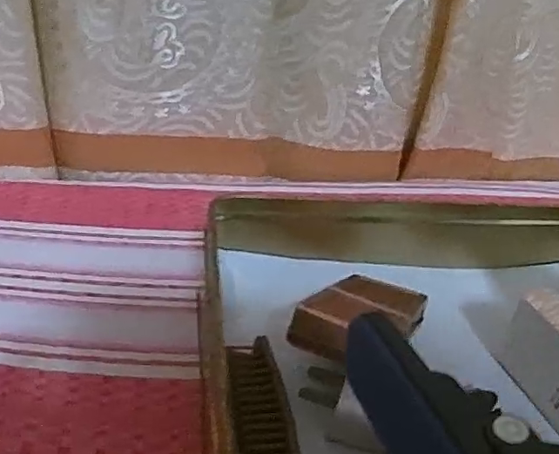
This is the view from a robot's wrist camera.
### Find the distance between the white plug at <342, 410> and the camera.
19.4 cm

### Please tell me the depth of the brown comb at <264, 428> as seen from the camera.
18.3 cm

### Of the spot at <76, 224> and the spot at <551, 177>, which lies nearer to the camera?
The spot at <76, 224>

